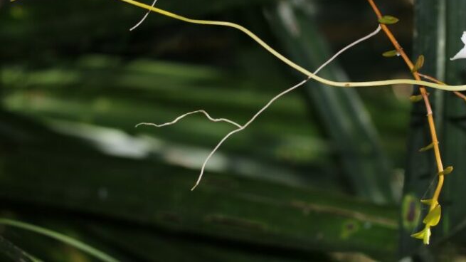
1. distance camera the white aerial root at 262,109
Roughly 41.8 centimetres.
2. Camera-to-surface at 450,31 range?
Maybe 52.8 centimetres.
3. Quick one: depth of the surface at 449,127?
About 53.5 centimetres.
